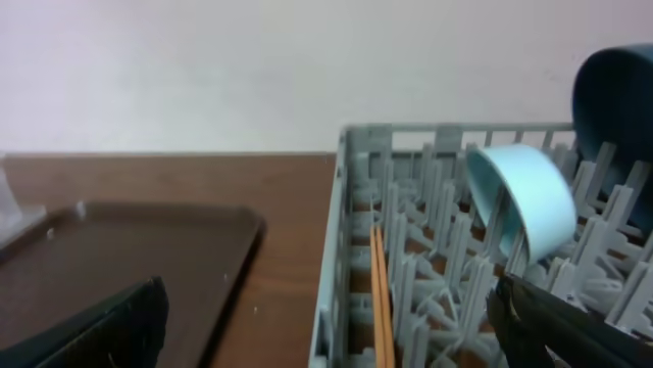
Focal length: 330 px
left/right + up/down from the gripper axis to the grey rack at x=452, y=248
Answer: 111 mm to the right; 100 mm down
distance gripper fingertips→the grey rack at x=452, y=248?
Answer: roughly 223 mm
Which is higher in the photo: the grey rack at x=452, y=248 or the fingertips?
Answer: the grey rack at x=452, y=248
